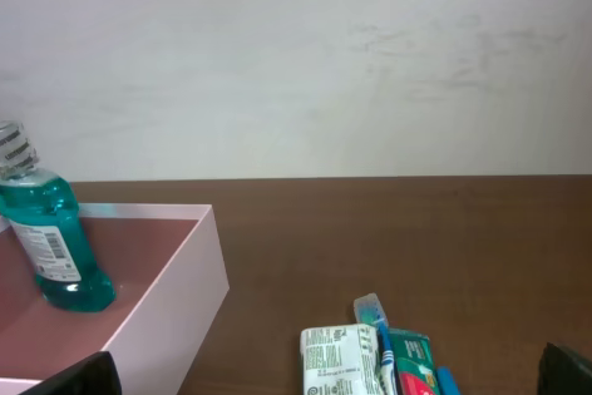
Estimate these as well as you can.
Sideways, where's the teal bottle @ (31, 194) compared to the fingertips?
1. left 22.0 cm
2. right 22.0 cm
1. left 22.0 cm
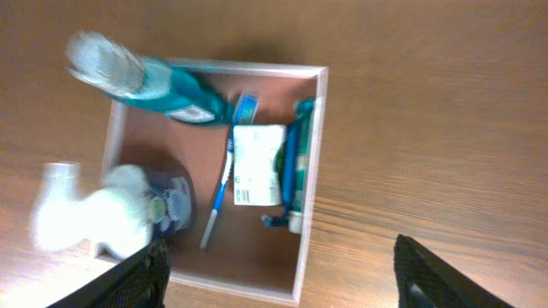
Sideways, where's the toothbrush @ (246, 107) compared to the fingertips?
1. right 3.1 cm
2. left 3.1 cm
2. left 3.1 cm
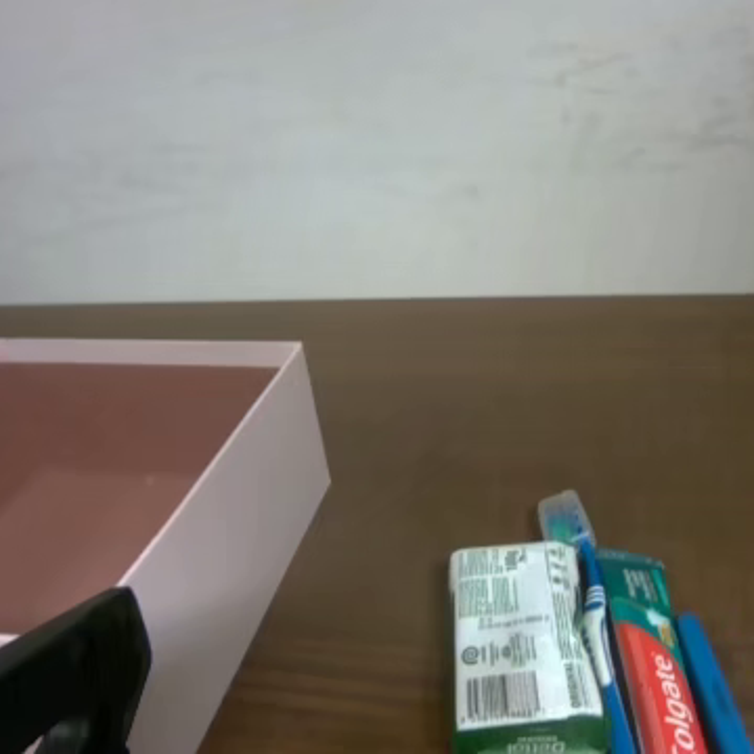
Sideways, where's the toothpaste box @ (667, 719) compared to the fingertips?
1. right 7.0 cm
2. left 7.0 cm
1. right 7.0 cm
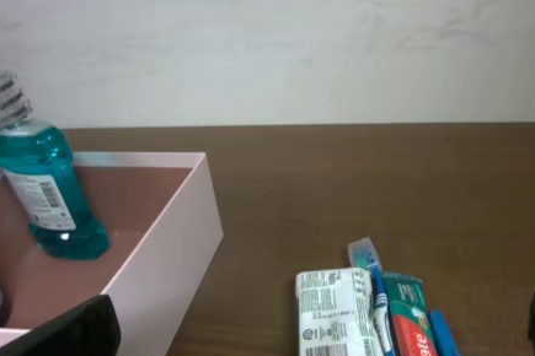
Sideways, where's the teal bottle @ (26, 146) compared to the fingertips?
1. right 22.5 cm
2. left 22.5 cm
2. left 22.5 cm
